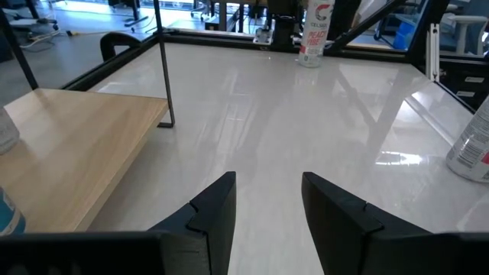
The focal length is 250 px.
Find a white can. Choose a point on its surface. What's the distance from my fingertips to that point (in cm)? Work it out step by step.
Where the fingertips would meet: at (269, 183), depth ≈ 11.0 cm
White can: at (315, 18), depth ≈ 56.5 cm
Ahead = object depth - fingertip depth = 56.5 - 11.0 = 45.5 cm
Right of the fingertips ≈ 14.8 cm
Down from the fingertips ≈ -29.8 cm
Total distance = sqrt(ahead^2 + right^2 + down^2) = sqrt(45.5^2 + 14.8^2 + (-29.8)^2) = 56.4 cm
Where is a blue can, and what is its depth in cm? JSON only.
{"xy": [12, 220], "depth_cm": 15.2}
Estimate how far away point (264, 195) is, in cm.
28.2
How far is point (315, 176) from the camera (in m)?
0.102
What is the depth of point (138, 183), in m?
0.284
